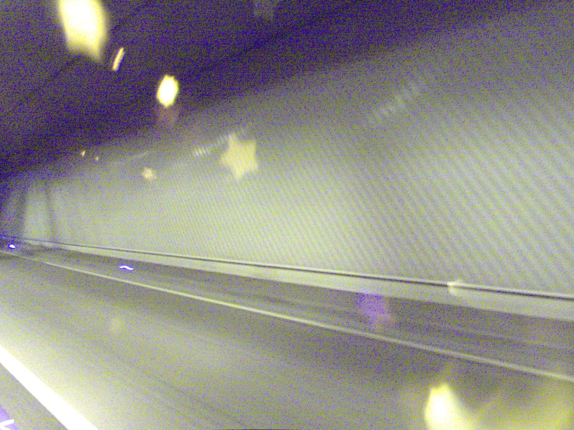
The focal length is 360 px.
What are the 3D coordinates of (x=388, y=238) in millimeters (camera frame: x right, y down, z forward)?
(1578, 356, 5742)

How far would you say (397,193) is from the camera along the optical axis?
5646 mm

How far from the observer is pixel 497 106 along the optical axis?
4777 millimetres

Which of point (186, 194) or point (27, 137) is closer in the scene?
point (186, 194)

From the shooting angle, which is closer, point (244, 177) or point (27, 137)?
point (244, 177)

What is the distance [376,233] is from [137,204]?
24.4 ft

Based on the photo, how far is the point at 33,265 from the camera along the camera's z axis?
9.84m

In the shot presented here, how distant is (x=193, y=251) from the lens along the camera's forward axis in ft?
29.1

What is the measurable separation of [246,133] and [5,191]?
2163cm

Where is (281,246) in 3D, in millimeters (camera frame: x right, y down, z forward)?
(-123, 595, 7002)

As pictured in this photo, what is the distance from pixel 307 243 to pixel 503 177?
317cm

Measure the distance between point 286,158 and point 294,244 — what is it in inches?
62.7

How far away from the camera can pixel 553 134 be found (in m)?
4.51

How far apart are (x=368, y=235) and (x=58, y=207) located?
563 inches

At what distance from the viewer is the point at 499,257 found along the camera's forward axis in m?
4.85

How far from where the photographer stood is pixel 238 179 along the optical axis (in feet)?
25.2

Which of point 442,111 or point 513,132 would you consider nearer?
point 513,132

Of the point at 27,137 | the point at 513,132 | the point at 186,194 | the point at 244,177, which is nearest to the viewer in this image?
the point at 513,132

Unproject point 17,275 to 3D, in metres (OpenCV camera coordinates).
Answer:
(-6.61, 1.44, 8.32)

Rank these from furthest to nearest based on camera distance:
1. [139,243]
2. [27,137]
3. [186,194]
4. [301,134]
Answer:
1. [27,137]
2. [139,243]
3. [186,194]
4. [301,134]

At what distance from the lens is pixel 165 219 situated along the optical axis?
30.9 ft

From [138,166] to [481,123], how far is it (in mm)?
8747

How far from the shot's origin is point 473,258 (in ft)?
16.5
